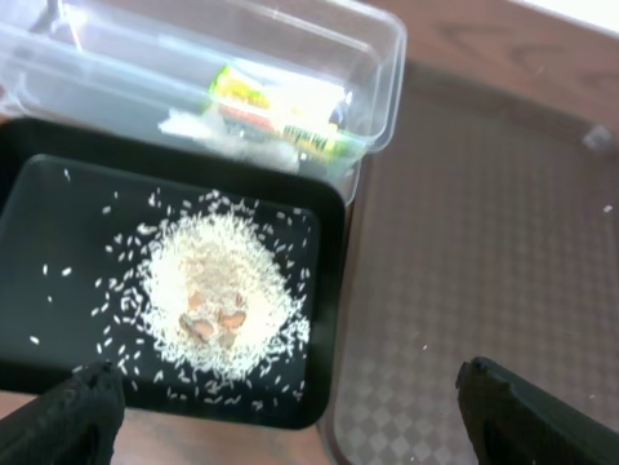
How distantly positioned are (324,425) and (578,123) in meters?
0.439

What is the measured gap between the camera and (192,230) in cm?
33.6

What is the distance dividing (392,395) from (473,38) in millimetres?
429

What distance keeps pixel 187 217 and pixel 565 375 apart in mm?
355

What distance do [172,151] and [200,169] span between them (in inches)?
1.06

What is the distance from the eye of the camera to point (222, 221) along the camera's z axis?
1.136 ft

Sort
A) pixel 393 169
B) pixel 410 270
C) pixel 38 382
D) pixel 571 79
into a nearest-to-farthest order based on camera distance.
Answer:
pixel 38 382 < pixel 410 270 < pixel 393 169 < pixel 571 79

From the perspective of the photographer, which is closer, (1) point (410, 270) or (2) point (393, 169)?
(1) point (410, 270)

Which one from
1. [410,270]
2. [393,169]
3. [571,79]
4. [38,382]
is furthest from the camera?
[571,79]

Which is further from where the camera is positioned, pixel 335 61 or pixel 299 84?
pixel 299 84

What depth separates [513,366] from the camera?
0.367 meters

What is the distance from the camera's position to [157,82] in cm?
26.6

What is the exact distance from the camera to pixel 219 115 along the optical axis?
0.300m

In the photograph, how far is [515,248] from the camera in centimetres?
41.3

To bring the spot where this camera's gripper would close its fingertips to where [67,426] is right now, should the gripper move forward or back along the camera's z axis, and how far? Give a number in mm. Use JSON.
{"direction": "back", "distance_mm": 24}

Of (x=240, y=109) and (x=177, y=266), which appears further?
(x=177, y=266)

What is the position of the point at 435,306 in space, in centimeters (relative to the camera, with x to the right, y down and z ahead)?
(10.9, 6.4, 37.0)

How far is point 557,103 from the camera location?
508mm

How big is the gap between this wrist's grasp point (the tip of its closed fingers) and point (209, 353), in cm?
22.9

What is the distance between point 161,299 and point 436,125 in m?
0.324

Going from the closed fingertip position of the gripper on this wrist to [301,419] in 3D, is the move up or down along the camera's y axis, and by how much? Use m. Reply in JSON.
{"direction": "down", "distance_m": 0.099}

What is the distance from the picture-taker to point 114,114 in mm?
318

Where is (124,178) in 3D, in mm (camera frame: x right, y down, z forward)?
(-153, -44, 339)

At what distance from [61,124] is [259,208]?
166mm

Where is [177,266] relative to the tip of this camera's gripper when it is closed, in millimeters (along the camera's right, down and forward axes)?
(-97, -7, 226)

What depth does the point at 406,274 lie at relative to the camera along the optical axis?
374 mm

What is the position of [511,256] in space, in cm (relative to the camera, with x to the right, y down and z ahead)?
(19.2, 2.3, 40.9)
